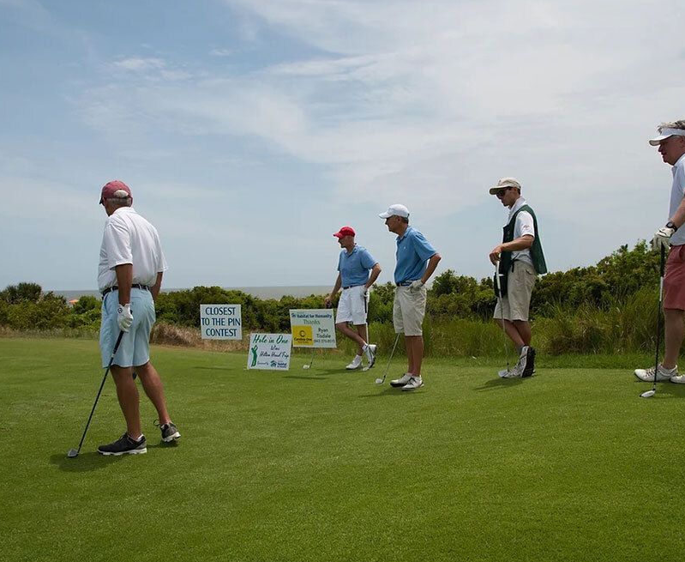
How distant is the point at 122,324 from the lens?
19.1ft

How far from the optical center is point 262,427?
22.4ft

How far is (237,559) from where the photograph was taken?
3677mm

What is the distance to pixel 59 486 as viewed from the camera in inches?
201

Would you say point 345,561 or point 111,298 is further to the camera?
point 111,298

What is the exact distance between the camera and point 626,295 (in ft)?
44.7

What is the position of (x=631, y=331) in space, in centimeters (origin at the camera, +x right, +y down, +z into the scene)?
(410, 72, 1101)

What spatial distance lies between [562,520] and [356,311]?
8.52 m

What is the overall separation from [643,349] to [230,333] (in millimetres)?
6844

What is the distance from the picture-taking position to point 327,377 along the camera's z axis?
1054cm

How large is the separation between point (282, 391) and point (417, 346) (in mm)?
1628

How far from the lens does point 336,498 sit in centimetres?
432

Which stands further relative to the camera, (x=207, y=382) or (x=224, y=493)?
(x=207, y=382)

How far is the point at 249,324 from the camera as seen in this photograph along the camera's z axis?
22.0 meters

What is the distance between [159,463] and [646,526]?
3.47 meters

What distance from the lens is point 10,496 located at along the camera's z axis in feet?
16.1

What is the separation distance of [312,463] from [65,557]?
5.76ft

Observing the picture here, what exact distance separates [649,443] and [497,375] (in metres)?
4.48

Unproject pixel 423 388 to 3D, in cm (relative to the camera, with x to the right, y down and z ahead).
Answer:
(89, 117, 852)

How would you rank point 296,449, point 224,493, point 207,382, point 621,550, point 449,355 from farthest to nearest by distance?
point 449,355 > point 207,382 > point 296,449 > point 224,493 > point 621,550

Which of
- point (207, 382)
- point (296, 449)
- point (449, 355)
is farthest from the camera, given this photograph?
point (449, 355)

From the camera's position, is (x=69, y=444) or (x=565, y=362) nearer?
(x=69, y=444)

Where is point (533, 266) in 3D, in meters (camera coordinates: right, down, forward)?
(2.07, -0.16, 8.41)
